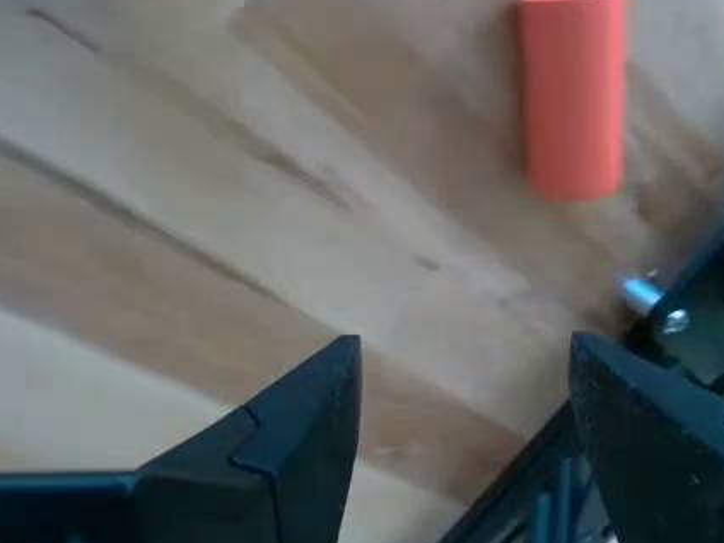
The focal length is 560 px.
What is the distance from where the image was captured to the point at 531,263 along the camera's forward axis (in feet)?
0.705

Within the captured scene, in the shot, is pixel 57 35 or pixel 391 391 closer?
pixel 57 35

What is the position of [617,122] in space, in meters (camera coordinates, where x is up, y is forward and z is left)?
(0.050, 0.176, -0.085)

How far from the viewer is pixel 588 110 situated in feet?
0.557

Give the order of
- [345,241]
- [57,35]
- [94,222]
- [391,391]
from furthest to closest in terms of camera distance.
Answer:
[391,391], [345,241], [94,222], [57,35]

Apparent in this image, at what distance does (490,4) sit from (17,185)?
145 millimetres

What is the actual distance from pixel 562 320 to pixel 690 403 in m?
0.168

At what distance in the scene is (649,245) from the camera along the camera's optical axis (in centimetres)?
22.8

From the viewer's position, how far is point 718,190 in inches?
8.89

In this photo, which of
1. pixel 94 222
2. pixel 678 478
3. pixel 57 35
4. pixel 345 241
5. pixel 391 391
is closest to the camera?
pixel 678 478

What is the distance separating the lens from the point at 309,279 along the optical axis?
0.629 feet

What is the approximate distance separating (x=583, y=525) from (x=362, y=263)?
6.92 inches

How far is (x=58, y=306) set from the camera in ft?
0.568

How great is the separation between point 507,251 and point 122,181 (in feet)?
0.437

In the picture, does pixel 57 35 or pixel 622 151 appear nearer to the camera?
pixel 57 35

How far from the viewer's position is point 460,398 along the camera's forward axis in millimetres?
235

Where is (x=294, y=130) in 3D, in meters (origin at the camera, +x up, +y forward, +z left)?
(0.042, 0.169, 0.020)

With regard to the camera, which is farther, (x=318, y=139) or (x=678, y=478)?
(x=318, y=139)

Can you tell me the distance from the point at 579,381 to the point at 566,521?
19.7 centimetres

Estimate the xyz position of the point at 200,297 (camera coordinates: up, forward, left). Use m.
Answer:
(-0.008, 0.184, 0.051)

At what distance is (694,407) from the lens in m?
0.069

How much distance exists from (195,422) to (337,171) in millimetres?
103

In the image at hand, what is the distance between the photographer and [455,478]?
0.257 m
